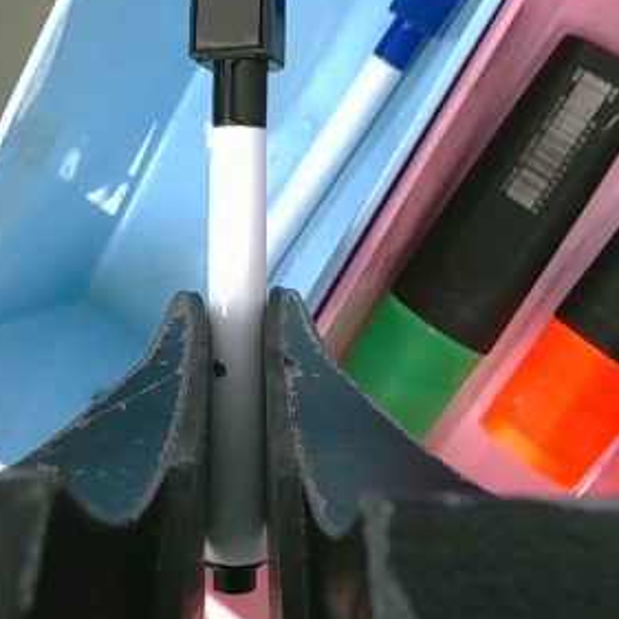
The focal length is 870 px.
To put a marker next to the green cap at 410,368 on the side farthest from the orange cap at 567,402, should it go on the right or left of the green cap at 410,368 in the photo?
Answer:
left
Explaining to a person looking back at the camera: is the green cap at 410,368 on their right or left relative to the orange cap at 567,402?
Answer:
right
